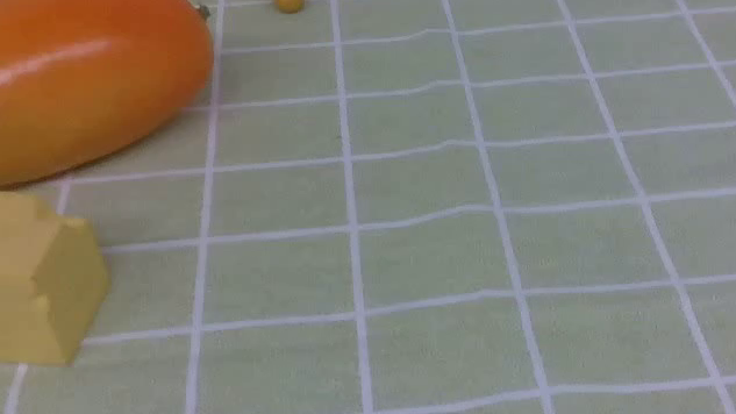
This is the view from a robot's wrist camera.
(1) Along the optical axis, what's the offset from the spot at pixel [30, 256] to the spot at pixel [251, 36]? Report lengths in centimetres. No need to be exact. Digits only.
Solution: 16
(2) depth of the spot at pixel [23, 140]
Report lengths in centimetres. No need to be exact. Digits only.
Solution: 36
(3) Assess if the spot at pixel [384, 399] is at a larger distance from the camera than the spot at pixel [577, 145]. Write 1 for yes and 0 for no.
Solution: 0
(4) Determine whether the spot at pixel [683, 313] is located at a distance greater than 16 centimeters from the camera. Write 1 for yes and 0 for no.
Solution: 1
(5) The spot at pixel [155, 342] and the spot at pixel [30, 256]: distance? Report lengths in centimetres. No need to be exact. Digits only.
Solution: 4
